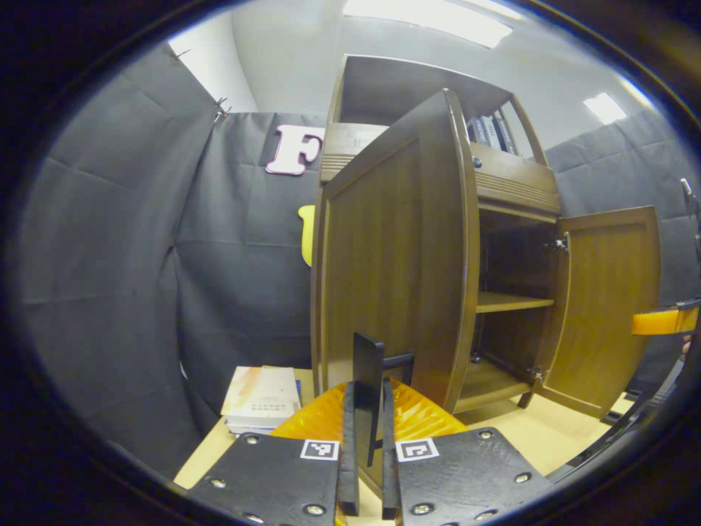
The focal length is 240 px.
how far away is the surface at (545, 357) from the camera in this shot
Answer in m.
around 0.402 m

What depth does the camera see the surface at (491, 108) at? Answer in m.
around 0.575 m

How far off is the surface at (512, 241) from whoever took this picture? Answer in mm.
around 619 mm

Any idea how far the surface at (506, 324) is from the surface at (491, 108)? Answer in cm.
around 91.7 cm

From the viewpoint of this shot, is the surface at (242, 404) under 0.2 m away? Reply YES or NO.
NO

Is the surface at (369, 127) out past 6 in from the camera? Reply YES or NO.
YES

